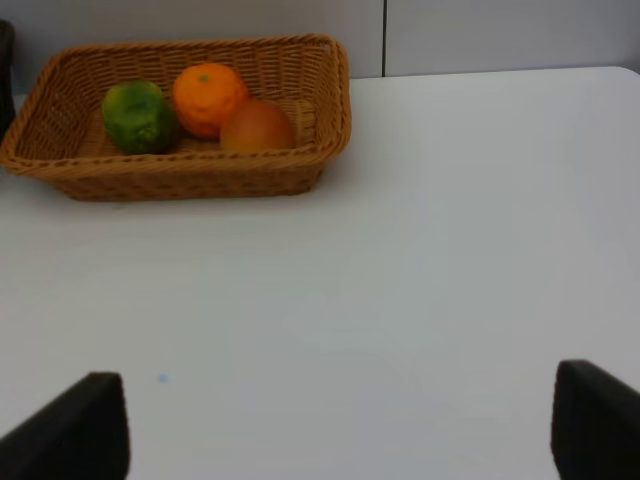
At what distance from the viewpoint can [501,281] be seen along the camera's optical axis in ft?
1.517

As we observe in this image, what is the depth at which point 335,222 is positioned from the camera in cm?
51.8

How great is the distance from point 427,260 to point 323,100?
20.3 cm

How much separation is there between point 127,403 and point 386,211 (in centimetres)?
25.8

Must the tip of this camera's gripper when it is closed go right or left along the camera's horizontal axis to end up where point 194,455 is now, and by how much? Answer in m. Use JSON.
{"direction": "left", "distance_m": 0.083}

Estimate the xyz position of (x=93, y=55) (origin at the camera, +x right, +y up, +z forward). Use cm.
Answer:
(-22.6, 19.0, 61.2)

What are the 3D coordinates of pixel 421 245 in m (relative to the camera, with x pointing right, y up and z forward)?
(0.085, -0.001, 0.493)

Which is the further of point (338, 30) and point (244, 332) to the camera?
point (338, 30)

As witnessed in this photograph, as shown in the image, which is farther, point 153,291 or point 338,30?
point 338,30

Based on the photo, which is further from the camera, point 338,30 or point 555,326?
point 338,30

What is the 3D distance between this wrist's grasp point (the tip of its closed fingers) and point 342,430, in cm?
28.3

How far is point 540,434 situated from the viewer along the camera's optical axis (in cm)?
37.9

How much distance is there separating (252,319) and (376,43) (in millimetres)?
339

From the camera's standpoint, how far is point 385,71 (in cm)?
65.8

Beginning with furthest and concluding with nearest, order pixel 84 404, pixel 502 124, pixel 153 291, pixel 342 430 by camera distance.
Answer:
pixel 502 124 → pixel 153 291 → pixel 342 430 → pixel 84 404

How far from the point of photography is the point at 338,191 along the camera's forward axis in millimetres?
545

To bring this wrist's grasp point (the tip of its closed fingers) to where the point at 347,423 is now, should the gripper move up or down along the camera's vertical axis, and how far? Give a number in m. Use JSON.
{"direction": "down", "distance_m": 0.085}

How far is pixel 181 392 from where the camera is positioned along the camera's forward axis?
41.6 cm

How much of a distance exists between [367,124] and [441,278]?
210 millimetres

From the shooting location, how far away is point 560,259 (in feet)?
1.552

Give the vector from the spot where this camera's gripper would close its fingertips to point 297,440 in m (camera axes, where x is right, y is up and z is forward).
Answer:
(-0.018, -0.095, 0.267)

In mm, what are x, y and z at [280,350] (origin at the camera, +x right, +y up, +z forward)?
(-27, -76, 433)

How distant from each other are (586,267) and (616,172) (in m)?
0.122

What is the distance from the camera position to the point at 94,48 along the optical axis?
60.9 centimetres

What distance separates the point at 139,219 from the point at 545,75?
1.453 ft

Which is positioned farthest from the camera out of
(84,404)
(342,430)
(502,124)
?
(502,124)

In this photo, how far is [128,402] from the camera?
0.413m
